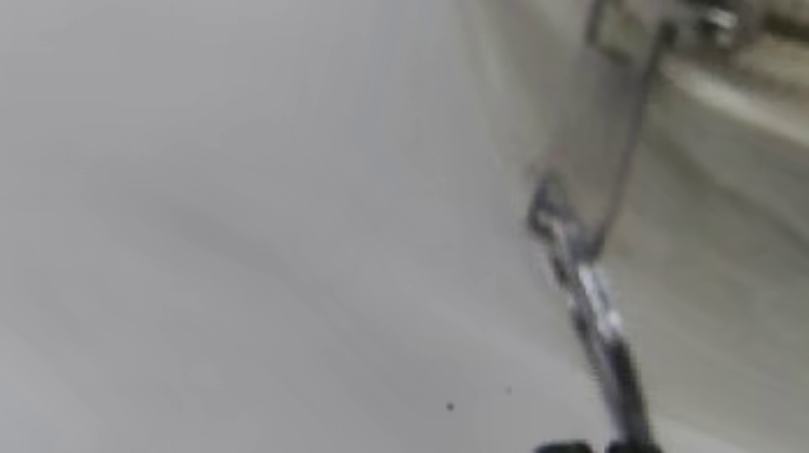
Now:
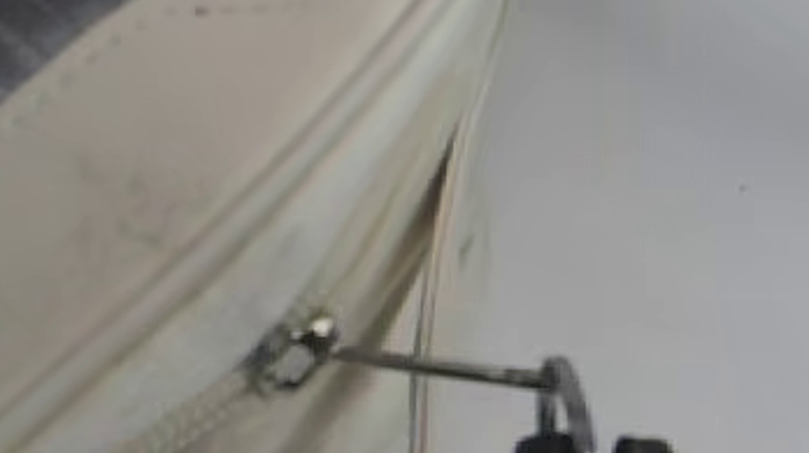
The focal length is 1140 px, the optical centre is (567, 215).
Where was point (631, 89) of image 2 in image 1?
out of view
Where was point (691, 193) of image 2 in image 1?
out of view
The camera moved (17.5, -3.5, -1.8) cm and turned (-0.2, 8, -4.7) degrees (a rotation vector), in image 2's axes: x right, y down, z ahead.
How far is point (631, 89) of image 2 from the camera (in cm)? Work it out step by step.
Match in image 1: out of view, so can't triangulate
Estimated depth ≈ 29.8 cm
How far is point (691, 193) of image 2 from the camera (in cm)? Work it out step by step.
Match in image 1: out of view, so can't triangulate
Estimated depth ≈ 28.6 cm
